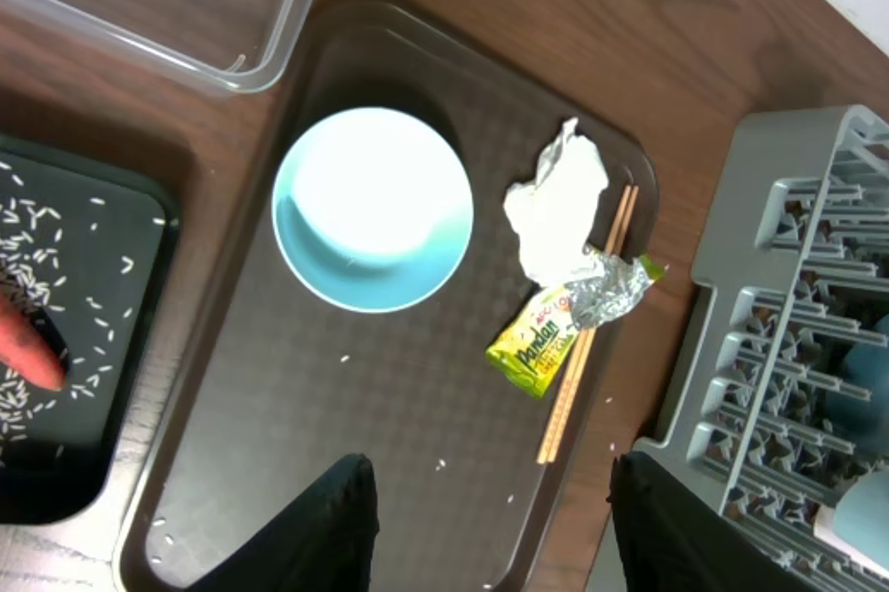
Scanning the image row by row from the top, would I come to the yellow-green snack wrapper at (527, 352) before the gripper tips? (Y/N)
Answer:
Y.
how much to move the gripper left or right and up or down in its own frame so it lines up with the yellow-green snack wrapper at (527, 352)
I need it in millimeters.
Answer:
Right 25 mm, then down 167 mm.
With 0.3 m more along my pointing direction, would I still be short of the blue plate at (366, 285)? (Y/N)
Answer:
N.
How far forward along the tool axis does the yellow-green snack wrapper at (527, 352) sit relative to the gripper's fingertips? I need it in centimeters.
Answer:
29.7 cm.
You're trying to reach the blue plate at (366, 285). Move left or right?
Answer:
Left.
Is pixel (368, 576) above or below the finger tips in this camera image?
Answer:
Below.
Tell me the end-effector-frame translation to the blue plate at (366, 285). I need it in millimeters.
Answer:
Left 83 mm, then down 88 mm, then forward 254 mm.
